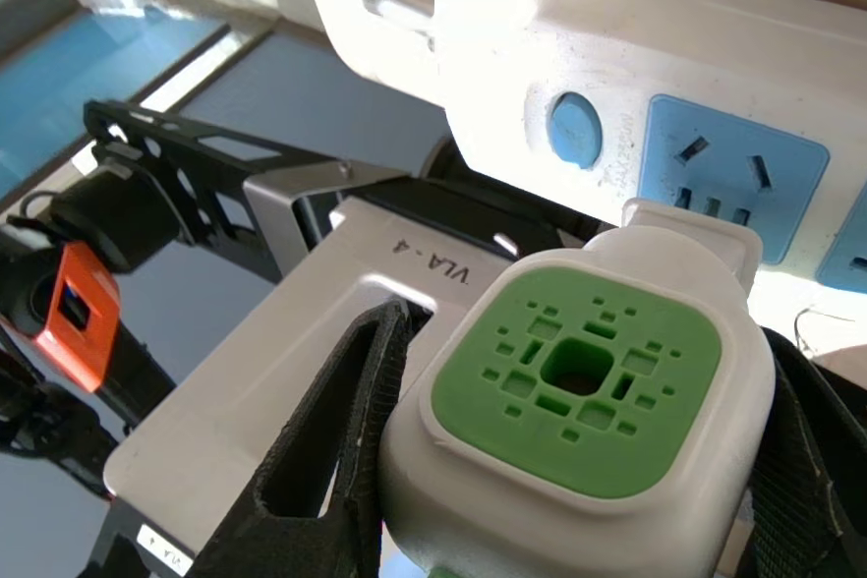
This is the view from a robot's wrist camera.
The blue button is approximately 1.4 cm in width.
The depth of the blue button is 14.9 cm.
